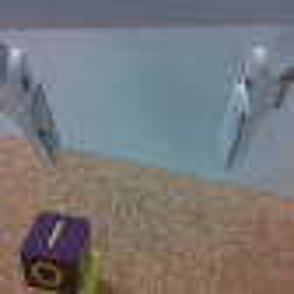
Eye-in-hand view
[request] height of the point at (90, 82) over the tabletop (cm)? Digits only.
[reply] 6.9
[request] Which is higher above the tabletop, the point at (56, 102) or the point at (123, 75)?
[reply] point at (123, 75)
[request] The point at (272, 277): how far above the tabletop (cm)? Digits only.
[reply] 0.0
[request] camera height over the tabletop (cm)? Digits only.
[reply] 25.4
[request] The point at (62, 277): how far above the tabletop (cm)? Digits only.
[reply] 5.3
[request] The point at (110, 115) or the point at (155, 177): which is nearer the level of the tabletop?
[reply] point at (155, 177)
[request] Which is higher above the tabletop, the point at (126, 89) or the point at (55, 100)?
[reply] point at (126, 89)
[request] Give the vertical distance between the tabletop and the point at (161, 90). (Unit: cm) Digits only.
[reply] 7.9
